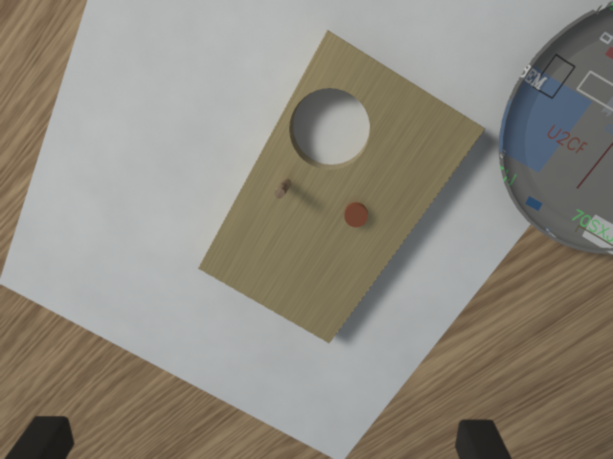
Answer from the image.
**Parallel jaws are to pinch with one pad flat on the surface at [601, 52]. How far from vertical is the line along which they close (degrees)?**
0

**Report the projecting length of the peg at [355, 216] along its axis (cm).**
0.6

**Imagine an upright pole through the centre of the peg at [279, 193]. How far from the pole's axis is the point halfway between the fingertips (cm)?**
3.0

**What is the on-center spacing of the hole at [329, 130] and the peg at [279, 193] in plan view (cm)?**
4.3

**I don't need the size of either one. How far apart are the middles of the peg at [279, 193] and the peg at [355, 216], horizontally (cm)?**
4.9

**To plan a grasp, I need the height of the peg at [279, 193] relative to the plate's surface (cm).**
2.6

